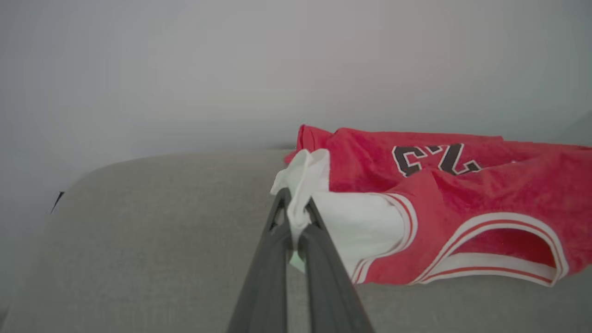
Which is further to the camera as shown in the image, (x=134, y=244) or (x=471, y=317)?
(x=134, y=244)

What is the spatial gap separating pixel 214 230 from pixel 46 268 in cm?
21.3

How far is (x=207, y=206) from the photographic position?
0.287 m

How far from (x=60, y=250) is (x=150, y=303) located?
6.08 inches

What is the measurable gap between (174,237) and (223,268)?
7.3 centimetres

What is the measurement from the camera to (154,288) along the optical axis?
23.4cm

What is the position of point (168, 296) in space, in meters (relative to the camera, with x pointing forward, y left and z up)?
(0.230, 0.132, -0.142)

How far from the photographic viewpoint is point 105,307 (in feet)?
0.742

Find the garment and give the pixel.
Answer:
(485, 194)

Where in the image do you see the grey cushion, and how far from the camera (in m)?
(152, 240), 0.265 m

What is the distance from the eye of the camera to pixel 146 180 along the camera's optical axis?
1.052 feet

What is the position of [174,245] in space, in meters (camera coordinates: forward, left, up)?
(0.260, 0.140, -0.099)

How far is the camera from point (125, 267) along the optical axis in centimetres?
24.9

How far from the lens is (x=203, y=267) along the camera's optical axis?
9.65 inches

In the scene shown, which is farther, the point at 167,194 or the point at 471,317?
the point at 167,194

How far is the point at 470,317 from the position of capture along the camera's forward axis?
0.210 metres

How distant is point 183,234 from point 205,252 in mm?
38

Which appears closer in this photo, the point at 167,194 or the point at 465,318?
the point at 465,318

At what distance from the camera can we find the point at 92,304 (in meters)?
0.229
